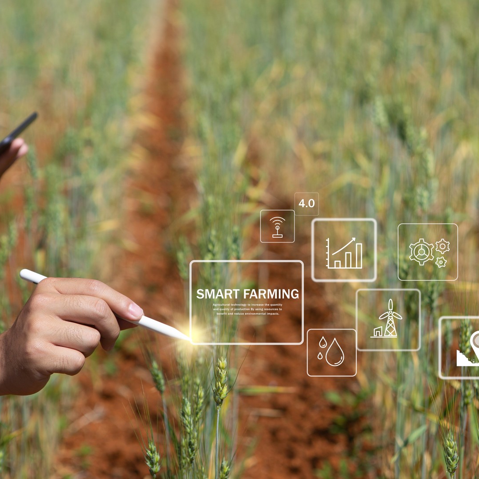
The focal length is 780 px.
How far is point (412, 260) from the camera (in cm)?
81.0
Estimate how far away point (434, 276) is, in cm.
77.2
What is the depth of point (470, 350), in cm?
69.9
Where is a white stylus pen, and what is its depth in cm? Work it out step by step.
Position in the image: (141, 322)
Edges: (20, 271), (189, 339)
Size in pixels = sqrt((189 - 20)^2 + (339 - 271)^2) = 182 px
Physical size: about 14.7 cm
Distance = focal length * physical size / size in pixels = 780 * 14.7 / 182 = 63.0 cm
